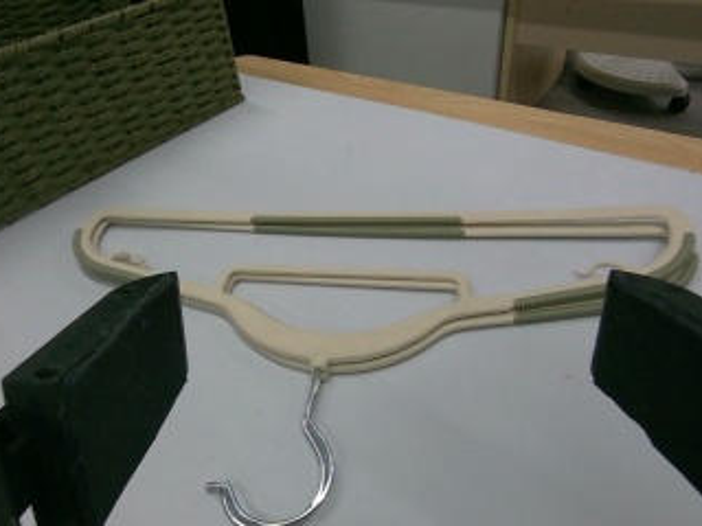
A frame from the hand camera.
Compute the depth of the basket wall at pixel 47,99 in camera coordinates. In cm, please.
Roughly 37.4 centimetres.
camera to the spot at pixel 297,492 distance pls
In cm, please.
Roughly 20.5 centimetres.
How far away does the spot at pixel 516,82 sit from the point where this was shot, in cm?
Roughly 150.6 centimetres.
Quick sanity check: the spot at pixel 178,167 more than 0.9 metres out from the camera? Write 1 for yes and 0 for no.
0
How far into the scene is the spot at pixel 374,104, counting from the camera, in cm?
Roughly 48.9 centimetres.
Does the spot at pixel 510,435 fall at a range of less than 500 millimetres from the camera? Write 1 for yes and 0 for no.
1
